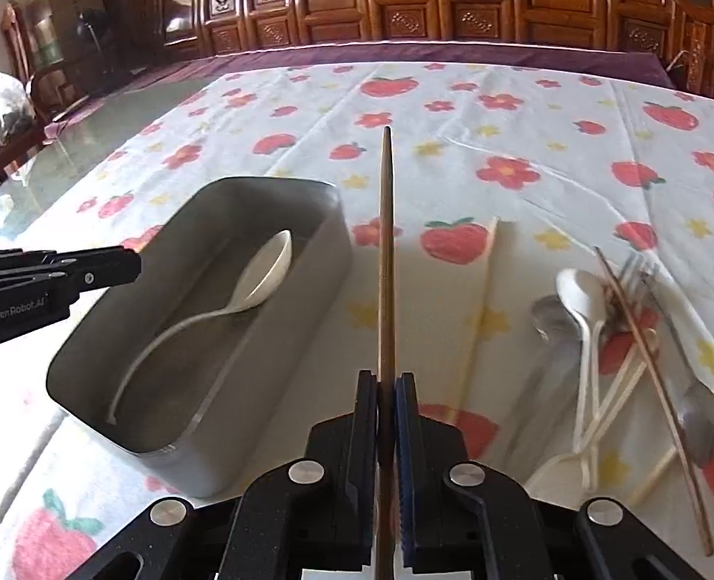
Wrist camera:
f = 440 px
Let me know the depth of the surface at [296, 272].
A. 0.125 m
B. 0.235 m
B.
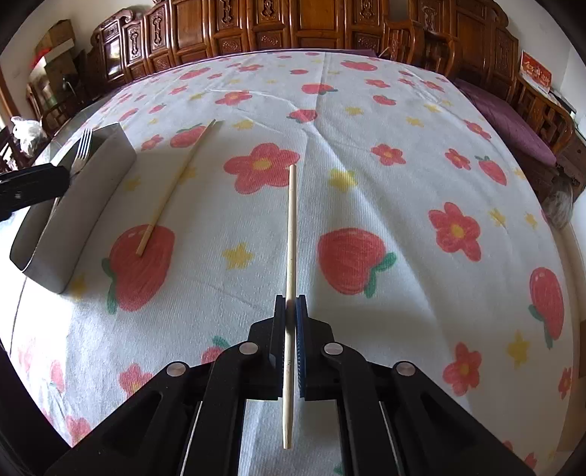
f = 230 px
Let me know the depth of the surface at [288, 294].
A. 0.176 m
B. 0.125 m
B.
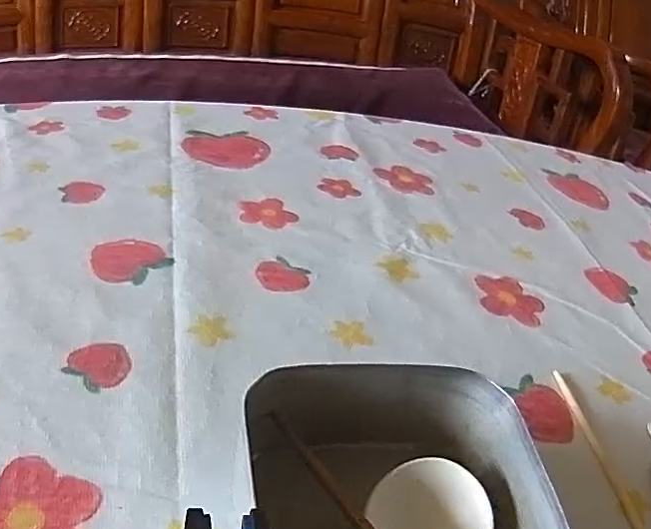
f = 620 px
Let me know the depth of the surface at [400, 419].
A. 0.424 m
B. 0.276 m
B.
